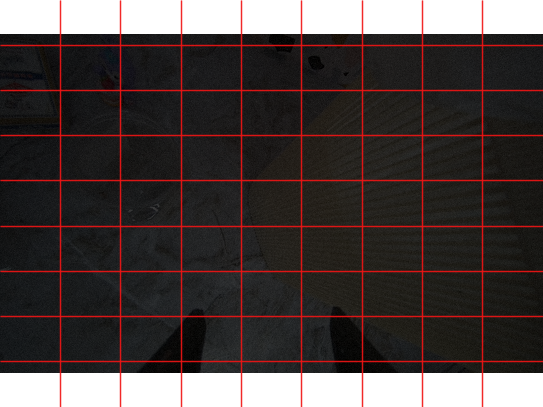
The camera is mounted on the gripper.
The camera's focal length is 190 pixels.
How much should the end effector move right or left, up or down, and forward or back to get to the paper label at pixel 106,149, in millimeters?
208 millimeters to the left, 43 millimeters up, 191 millimeters forward

